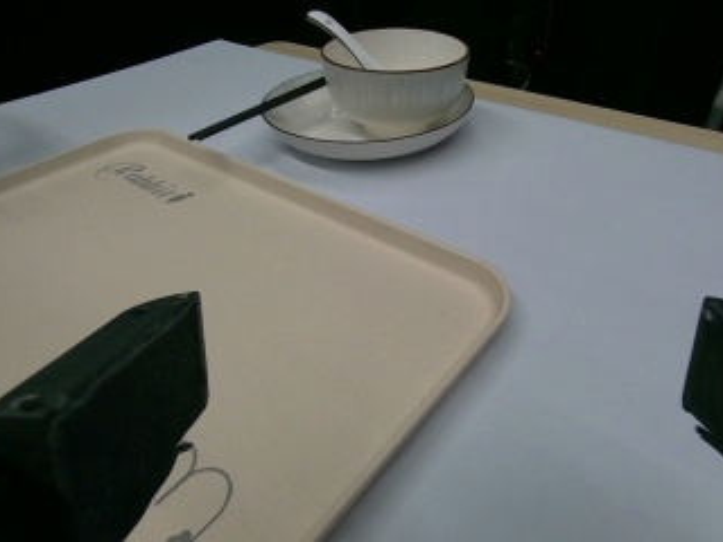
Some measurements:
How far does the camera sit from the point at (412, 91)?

approximately 0.350 m

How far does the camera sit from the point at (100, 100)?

approximately 0.534 m

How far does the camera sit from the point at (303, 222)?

approximately 0.323 m

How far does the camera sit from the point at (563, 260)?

approximately 0.278 m

